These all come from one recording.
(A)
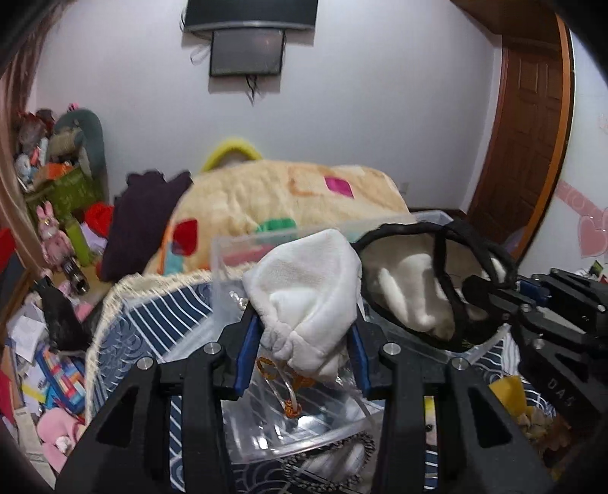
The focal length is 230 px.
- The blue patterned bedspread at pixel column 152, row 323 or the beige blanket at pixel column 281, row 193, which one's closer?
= blue patterned bedspread
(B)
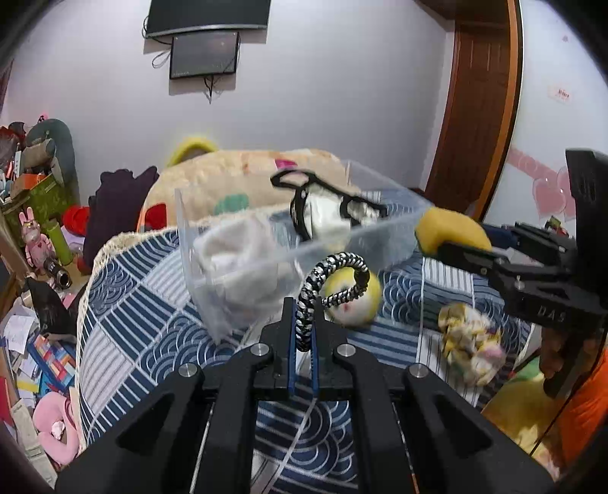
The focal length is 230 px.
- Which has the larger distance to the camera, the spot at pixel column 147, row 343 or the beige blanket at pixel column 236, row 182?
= beige blanket at pixel column 236, row 182
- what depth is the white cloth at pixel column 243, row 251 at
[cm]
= 17.2
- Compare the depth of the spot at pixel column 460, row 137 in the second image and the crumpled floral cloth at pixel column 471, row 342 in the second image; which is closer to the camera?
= crumpled floral cloth at pixel column 471, row 342 in the second image
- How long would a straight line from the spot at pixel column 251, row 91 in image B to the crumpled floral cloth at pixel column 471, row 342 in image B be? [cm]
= 154.4
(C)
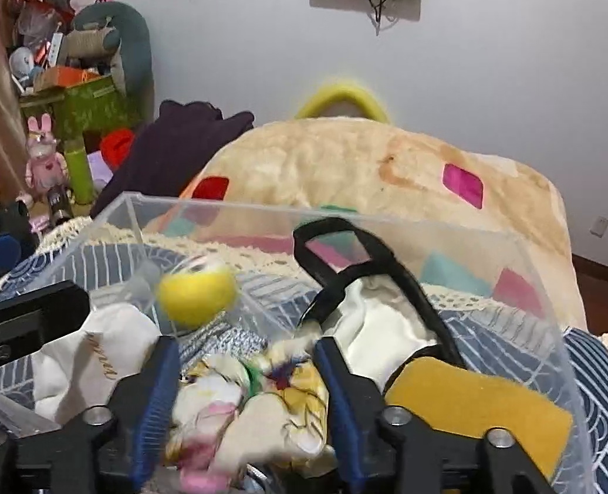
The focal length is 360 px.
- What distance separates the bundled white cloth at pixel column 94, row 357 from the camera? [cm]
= 11.4
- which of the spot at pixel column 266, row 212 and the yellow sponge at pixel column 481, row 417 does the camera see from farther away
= spot at pixel column 266, row 212
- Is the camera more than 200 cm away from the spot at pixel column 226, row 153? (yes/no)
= No.
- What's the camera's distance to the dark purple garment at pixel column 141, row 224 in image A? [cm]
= 48.0
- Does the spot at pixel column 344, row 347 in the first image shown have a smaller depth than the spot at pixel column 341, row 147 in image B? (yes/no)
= Yes.
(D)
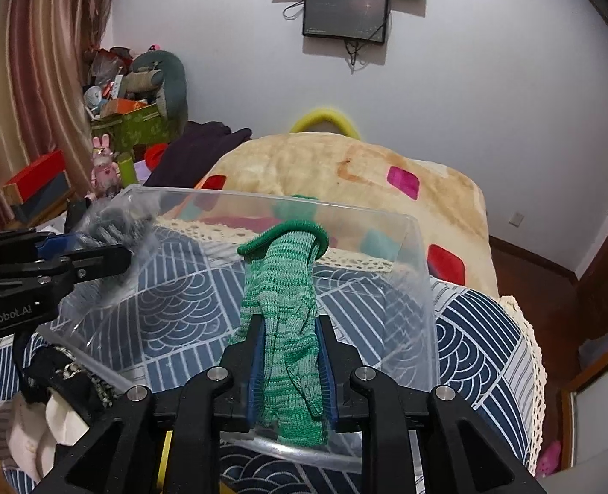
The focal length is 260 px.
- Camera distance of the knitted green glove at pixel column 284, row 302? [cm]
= 11.4
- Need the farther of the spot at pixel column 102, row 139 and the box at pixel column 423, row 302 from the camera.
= spot at pixel column 102, row 139
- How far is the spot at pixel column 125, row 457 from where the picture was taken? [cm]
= 3.5
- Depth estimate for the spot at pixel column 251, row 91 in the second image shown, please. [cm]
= 118.8
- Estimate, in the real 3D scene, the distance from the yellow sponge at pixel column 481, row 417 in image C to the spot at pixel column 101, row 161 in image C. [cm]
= 113.8
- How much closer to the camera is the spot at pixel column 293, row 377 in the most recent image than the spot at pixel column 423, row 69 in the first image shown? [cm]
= 103.6
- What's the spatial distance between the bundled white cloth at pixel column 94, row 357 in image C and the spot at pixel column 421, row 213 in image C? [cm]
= 48.3
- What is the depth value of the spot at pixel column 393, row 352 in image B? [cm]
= 17.3
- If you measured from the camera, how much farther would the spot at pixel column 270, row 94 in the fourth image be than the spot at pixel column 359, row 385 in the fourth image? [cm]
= 120.9
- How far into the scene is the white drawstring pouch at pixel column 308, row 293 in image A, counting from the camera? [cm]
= 9.5
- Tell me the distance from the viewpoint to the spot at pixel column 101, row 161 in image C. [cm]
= 96.0
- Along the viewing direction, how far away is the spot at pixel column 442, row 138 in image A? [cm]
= 150.1
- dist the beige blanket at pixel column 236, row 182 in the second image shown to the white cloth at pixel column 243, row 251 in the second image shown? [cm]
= 13.3
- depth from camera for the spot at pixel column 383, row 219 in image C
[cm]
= 19.2
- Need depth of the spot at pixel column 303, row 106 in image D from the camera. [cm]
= 128.6
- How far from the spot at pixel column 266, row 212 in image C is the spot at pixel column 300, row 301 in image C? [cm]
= 7.1
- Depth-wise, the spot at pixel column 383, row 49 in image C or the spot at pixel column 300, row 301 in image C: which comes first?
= spot at pixel column 300, row 301 in image C
